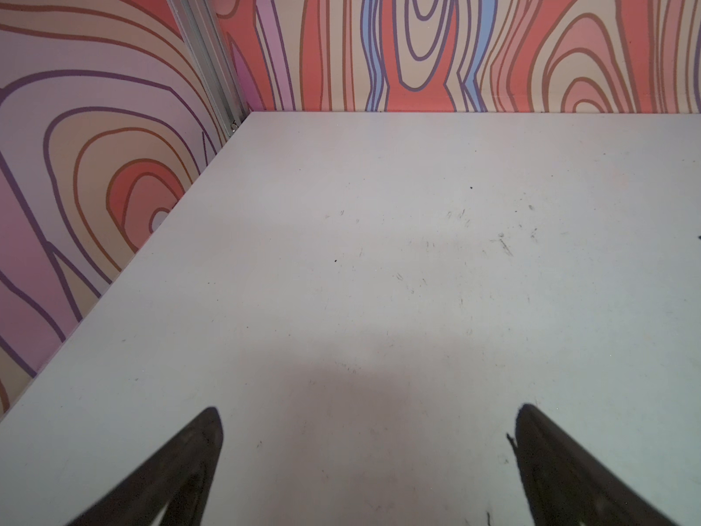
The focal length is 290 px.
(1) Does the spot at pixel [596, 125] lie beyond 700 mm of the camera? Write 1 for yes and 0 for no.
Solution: 0
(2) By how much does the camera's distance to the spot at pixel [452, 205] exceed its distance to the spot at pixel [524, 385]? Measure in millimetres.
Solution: 98
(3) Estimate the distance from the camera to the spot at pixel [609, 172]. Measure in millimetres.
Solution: 264
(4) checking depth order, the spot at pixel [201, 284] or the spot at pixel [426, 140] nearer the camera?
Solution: spot at pixel [201, 284]
